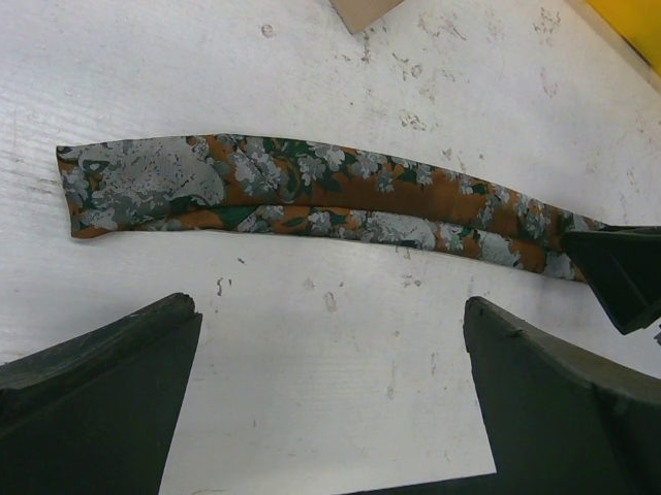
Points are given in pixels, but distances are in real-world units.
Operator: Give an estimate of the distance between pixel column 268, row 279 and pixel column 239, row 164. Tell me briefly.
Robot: Somewhere around 5.9 cm.
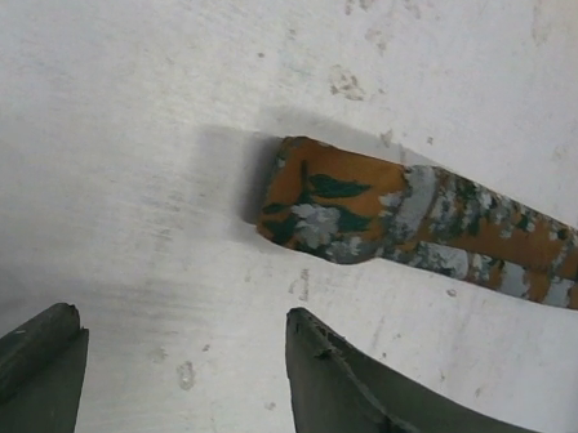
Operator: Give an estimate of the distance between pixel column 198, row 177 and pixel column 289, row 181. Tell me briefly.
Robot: Somewhere around 3.0 cm.
